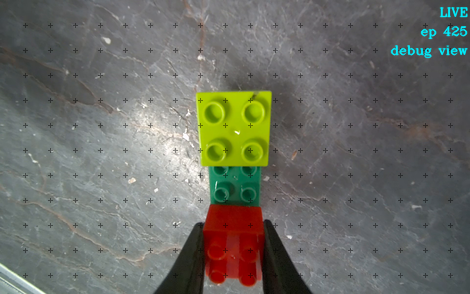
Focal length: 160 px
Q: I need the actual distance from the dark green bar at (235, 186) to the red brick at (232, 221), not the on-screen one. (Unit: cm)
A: approximately 2 cm
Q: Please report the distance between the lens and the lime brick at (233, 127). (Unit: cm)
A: approximately 8 cm
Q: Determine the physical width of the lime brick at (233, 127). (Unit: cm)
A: approximately 3 cm
